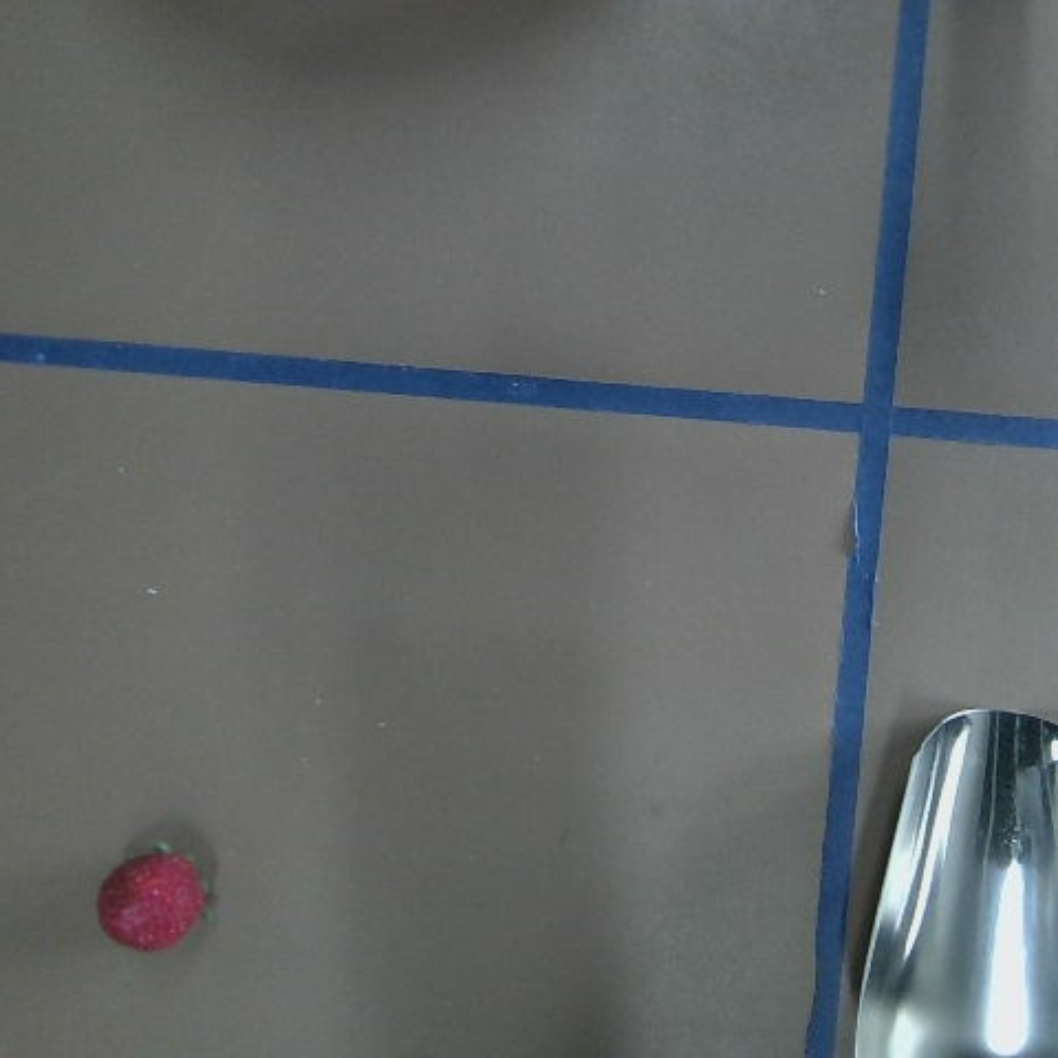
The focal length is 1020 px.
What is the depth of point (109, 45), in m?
0.348
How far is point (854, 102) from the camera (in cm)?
34.2
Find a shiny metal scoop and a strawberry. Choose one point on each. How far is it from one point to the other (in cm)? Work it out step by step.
Shiny metal scoop: pixel (1019, 937), depth ≈ 32.8 cm
Strawberry: pixel (150, 902), depth ≈ 32.4 cm
Difference in the image plane ≈ 27.8 cm
Depth difference = 32.8 - 32.4 = 0.4 cm
Straight-line distance = √(difference in the image plane² + depth difference²) = √(27.8² + 0.4²) = 27.8 cm
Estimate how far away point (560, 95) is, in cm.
34.4
